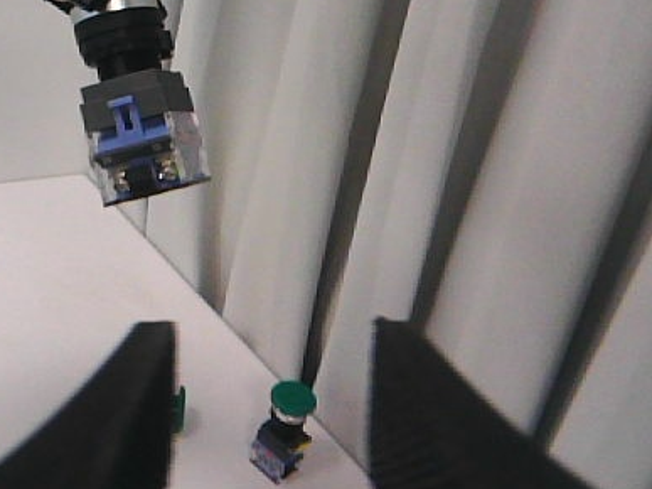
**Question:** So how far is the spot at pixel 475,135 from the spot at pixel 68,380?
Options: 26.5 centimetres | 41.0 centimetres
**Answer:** 41.0 centimetres

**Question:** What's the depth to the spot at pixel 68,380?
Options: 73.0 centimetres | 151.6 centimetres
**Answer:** 73.0 centimetres

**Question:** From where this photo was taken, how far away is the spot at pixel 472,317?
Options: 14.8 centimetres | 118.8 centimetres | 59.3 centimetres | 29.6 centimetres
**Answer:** 59.3 centimetres

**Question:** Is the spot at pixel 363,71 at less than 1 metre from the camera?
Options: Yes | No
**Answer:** Yes

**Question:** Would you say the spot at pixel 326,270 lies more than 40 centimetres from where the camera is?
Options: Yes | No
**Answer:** Yes

